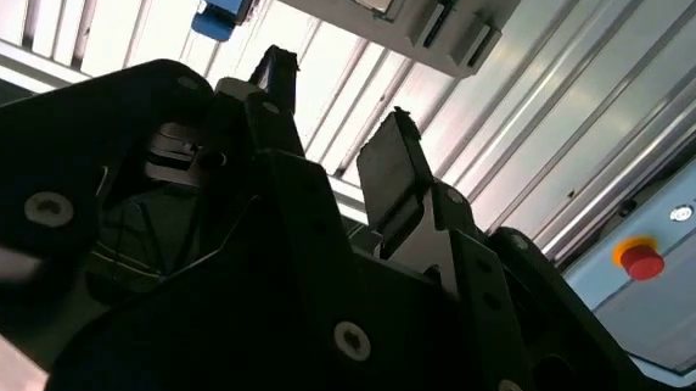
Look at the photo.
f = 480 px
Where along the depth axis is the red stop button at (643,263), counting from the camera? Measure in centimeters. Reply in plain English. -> Relative to the camera, the red stop button at (643,263) sits at a depth of 39.2cm.
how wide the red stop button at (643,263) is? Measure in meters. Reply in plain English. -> The physical width of the red stop button at (643,263) comes out to 0.029m.
